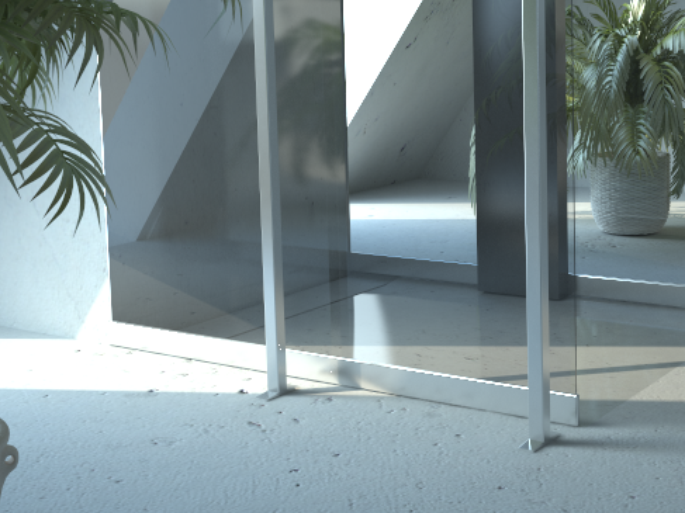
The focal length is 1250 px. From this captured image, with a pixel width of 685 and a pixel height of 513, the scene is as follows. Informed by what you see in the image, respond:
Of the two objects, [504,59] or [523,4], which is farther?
[504,59]

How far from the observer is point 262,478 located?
214cm

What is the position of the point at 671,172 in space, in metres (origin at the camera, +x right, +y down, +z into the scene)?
(0.85, -0.22, 3.20)

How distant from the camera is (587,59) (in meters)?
3.28

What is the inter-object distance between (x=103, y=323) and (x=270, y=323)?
65 cm

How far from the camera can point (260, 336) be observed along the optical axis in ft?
9.09

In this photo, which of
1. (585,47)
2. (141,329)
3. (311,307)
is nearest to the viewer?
(311,307)

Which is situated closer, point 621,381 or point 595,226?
point 621,381

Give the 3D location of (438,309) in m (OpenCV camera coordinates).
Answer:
(0.19, 0.10, 2.49)

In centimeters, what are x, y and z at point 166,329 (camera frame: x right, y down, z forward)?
(-41, 17, 294)

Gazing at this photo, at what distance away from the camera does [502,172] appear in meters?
2.35

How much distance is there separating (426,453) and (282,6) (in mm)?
976

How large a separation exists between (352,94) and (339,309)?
0.45 metres

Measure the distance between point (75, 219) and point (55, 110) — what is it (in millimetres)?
273

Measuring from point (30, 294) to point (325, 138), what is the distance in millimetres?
1042

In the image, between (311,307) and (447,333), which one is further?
(311,307)

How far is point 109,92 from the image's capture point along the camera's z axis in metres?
2.92

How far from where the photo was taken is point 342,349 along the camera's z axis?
2643mm

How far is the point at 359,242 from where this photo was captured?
257 cm

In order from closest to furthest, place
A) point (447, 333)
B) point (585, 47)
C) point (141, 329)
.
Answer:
point (447, 333) < point (141, 329) < point (585, 47)

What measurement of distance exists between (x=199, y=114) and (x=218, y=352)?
0.54 metres

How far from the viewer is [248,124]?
269 cm

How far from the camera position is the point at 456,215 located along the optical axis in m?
2.42
